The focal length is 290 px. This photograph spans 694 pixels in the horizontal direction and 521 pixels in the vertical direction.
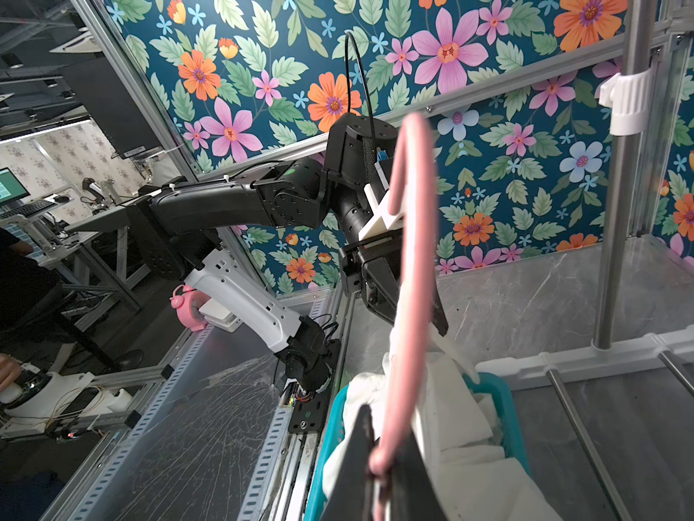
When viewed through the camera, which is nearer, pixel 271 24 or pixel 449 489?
pixel 449 489

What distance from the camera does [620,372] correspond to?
42.4 centimetres

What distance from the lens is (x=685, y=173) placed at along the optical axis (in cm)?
50.4

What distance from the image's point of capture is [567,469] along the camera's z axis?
0.373 metres

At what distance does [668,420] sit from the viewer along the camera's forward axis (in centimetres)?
36.6

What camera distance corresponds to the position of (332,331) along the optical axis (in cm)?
74.5

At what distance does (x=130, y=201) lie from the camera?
1.526 ft

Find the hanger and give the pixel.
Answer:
(407, 271)

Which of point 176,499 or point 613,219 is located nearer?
point 613,219

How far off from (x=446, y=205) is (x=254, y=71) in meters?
0.526

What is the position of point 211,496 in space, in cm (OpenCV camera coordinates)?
(-23.6, 38.7, 54.9)

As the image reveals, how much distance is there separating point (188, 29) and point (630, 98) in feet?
2.513

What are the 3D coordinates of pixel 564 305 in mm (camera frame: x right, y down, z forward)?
(445, 87, 561)

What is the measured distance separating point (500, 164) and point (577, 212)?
0.767 feet

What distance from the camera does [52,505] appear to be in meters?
0.676

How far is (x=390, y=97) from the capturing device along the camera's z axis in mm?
612

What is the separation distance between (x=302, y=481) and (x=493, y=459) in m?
0.329
